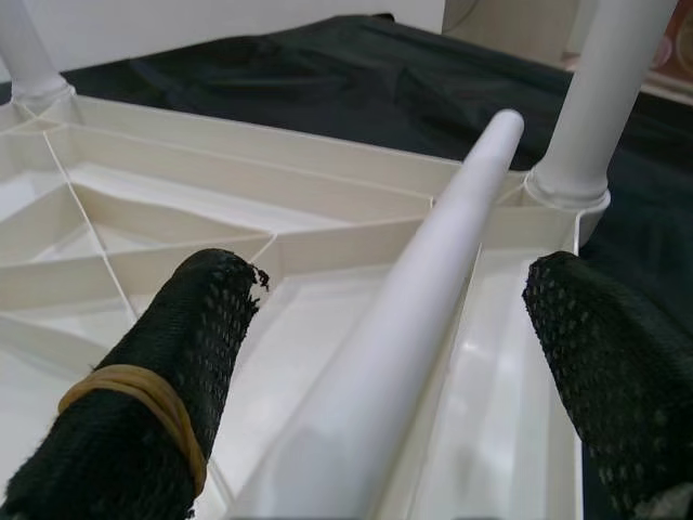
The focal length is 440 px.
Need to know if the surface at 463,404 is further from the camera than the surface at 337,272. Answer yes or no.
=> no
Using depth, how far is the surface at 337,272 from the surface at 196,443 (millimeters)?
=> 178 millimetres
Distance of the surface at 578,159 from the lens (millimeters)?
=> 232 millimetres
